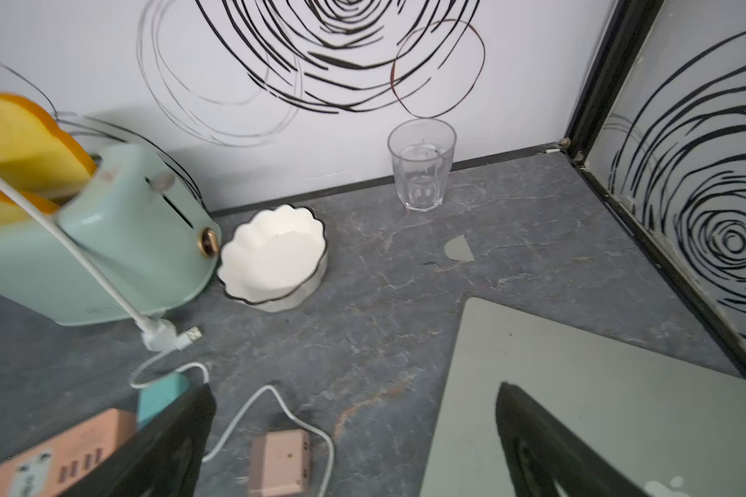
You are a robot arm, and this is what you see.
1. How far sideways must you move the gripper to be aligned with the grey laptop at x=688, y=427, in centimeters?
24.8 cm to the right.
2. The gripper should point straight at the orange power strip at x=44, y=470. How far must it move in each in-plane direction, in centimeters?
28.6 cm to the left / 21.5 cm down.
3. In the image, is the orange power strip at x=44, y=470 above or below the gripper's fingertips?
Below.
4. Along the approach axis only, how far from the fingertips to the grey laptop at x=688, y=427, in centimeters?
About 7.7 cm.
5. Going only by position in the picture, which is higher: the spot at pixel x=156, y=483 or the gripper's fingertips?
The gripper's fingertips.
